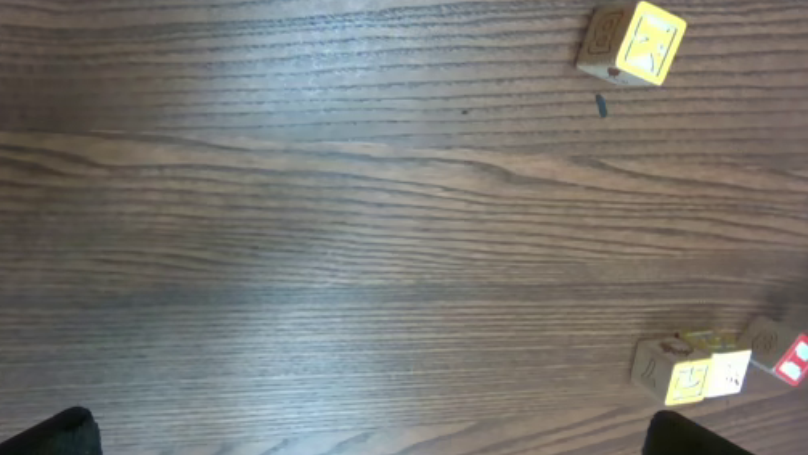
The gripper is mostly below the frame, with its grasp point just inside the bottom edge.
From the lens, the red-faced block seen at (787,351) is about 33.3cm away.
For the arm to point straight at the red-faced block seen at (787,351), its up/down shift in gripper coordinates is 13.1cm down.
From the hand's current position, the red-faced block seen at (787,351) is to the right.
